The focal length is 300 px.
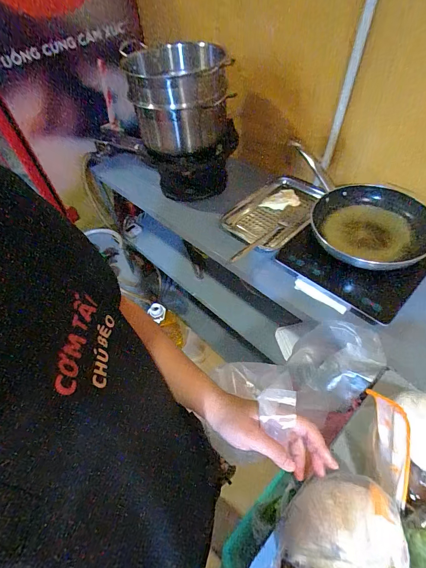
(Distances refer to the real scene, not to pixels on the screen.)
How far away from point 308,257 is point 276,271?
8.6 cm

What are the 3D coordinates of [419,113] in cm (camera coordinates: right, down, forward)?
(51.2, -42.3, 73.9)

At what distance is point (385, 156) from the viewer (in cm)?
86.6

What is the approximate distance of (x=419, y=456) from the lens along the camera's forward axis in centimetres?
39.0

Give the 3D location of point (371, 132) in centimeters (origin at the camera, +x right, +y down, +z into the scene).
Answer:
(43.8, -42.0, 82.4)

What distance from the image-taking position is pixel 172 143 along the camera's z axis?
0.868 meters

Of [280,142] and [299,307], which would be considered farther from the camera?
[280,142]

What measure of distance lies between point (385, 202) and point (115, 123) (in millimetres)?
977

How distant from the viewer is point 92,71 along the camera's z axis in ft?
3.435

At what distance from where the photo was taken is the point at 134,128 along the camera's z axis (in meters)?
1.095

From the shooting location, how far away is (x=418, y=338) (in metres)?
0.659

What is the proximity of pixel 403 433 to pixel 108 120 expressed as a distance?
128.7cm

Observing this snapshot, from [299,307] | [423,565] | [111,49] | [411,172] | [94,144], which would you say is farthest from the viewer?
[94,144]

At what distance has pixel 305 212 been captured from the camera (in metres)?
0.843

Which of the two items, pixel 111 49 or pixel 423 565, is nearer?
pixel 423 565

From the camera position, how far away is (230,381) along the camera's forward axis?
477 mm

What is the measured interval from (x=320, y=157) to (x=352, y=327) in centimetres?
57.0

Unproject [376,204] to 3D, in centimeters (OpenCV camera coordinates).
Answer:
(44.3, -21.4, 80.7)

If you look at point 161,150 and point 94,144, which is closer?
point 161,150

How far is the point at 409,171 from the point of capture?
0.865m

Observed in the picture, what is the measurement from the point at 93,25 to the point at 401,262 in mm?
1156

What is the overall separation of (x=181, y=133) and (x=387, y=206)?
58.8cm

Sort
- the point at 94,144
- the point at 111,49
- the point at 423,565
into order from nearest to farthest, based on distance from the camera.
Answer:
the point at 423,565
the point at 111,49
the point at 94,144
